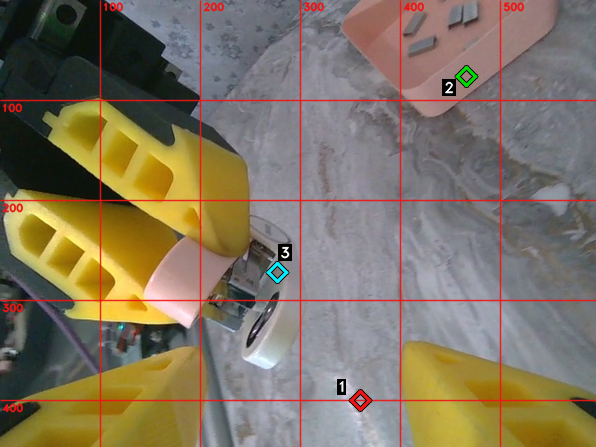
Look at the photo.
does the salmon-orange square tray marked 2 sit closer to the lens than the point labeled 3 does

No.

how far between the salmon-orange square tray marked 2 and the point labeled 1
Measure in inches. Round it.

I'd say 10 in.

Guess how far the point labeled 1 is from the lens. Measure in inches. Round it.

Roughly 10 in from the viewpoint.

